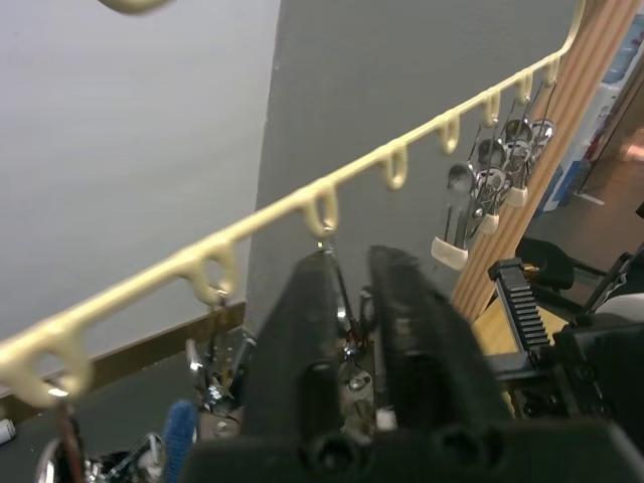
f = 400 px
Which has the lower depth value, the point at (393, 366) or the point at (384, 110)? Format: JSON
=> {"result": "point at (393, 366)"}
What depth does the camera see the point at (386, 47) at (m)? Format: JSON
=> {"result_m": 0.615}
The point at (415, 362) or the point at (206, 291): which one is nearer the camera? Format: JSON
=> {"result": "point at (415, 362)"}
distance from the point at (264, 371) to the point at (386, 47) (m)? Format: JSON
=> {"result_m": 0.641}
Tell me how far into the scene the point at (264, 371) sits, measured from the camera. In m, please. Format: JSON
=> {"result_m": 0.069}
